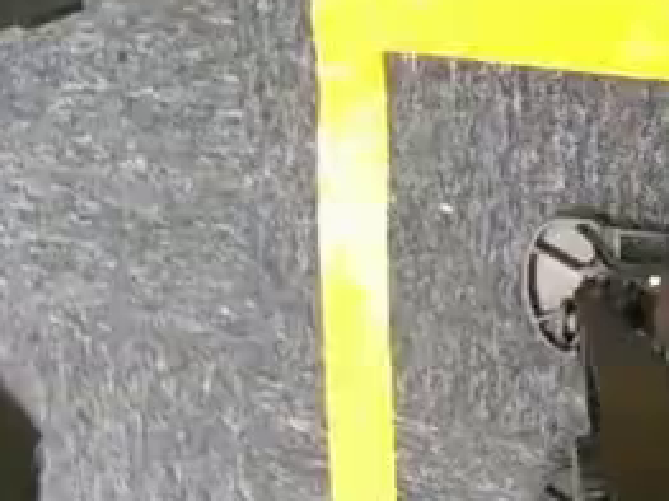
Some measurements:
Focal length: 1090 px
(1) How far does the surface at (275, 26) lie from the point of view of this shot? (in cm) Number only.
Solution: 71.0
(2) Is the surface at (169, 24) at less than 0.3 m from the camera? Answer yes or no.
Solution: no
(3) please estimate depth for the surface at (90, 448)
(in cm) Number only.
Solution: 91.4
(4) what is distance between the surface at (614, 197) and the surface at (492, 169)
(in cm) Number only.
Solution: 7.9
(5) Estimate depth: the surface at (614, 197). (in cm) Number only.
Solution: 61.3
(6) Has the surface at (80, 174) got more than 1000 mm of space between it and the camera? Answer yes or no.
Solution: no
